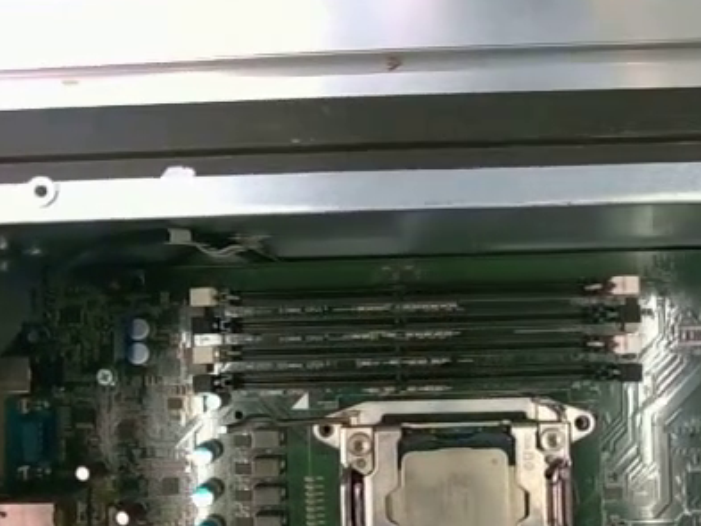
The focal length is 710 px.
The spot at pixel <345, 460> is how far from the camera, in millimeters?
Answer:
Depth: 252 mm.
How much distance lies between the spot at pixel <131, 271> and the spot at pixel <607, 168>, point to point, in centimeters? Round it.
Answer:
Estimated: 20 cm.
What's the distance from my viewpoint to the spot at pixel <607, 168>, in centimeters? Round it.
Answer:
11 cm, roughly.
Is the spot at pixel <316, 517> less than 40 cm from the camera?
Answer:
Yes.
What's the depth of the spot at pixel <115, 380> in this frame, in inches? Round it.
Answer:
Roughly 10 in.
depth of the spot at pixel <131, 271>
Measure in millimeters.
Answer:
I'd say 267 mm.
